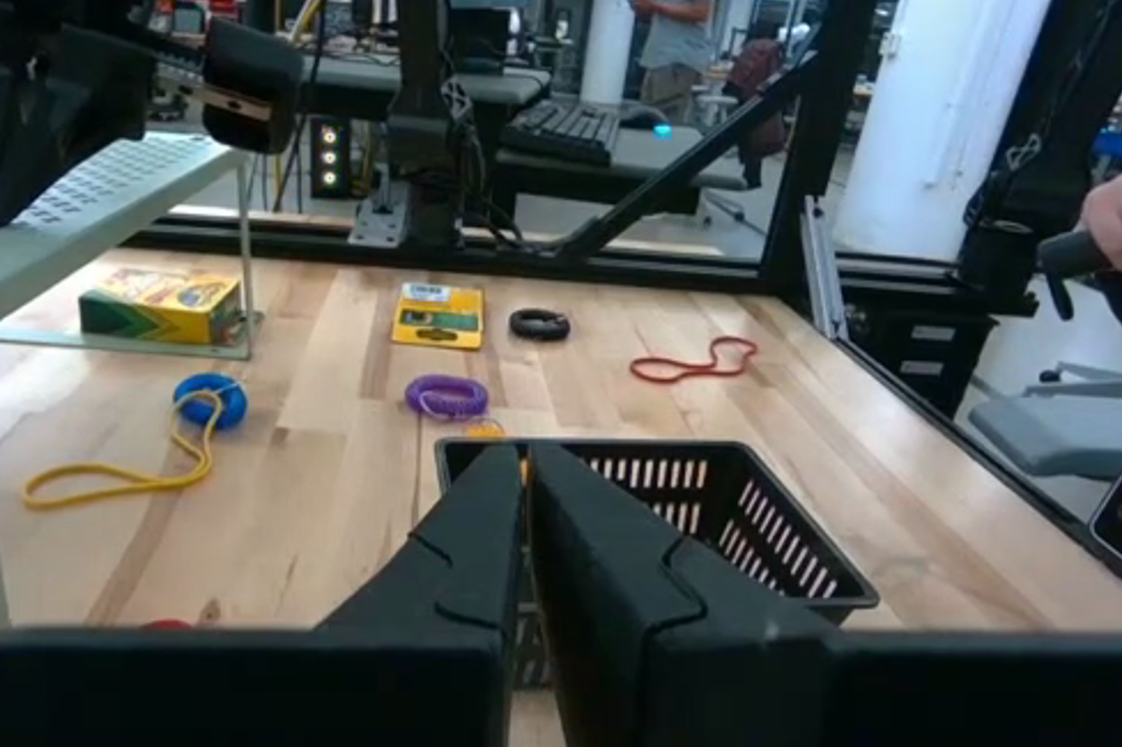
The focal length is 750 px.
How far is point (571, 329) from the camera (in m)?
0.65
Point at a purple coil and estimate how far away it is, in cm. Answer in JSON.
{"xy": [447, 398], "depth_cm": 49.9}
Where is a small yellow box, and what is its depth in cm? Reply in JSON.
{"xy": [152, 306], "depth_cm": 54.4}
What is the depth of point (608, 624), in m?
0.07
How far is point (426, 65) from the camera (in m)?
0.66
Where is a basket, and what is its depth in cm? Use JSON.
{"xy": [709, 486], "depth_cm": 37.3}
